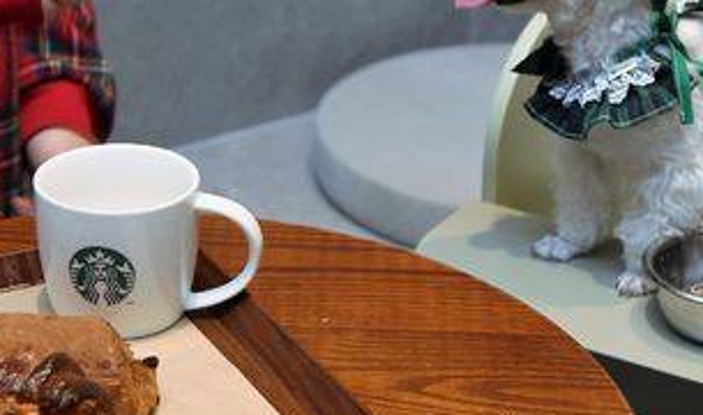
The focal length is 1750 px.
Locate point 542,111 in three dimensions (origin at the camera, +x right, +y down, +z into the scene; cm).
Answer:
(11, -6, 105)

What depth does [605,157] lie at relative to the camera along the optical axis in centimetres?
108

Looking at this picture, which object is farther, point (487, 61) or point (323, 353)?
point (487, 61)

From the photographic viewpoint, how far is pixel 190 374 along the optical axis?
0.83 meters

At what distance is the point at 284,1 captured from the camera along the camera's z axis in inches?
77.2

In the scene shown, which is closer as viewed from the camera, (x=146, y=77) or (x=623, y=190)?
(x=623, y=190)

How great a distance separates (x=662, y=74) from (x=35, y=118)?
1.44 feet

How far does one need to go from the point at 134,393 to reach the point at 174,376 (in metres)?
0.05

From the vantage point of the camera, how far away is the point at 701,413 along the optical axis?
1025 mm

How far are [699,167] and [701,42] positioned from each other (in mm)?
79

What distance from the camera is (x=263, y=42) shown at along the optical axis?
1.96 meters

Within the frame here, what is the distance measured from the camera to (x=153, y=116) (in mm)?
1909

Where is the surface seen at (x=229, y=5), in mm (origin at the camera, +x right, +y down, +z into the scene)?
(-134, -221, 1913)

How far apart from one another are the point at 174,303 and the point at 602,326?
292 mm

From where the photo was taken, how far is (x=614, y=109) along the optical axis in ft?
3.32

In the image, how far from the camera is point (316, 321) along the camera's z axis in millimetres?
911

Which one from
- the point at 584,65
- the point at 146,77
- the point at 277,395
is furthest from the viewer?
the point at 146,77

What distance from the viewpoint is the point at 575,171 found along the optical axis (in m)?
1.10

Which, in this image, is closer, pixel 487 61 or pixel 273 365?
pixel 273 365

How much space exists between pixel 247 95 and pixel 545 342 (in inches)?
44.6

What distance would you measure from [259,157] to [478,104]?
9.8 inches

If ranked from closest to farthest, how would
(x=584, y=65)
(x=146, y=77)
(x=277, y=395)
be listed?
1. (x=277, y=395)
2. (x=584, y=65)
3. (x=146, y=77)

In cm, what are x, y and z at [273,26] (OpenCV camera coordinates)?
(-9, -20, 196)
